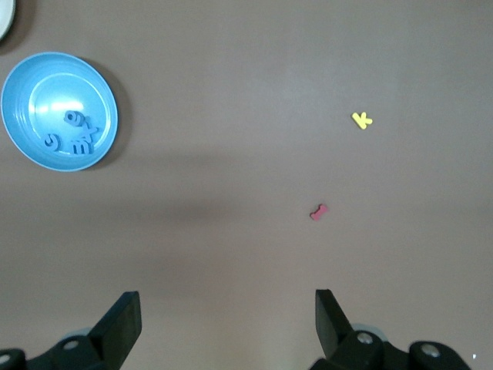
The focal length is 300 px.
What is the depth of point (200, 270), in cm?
59.0
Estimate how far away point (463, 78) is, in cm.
51.6
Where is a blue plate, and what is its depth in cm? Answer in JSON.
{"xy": [58, 104], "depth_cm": 52.3}
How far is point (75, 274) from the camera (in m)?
0.59
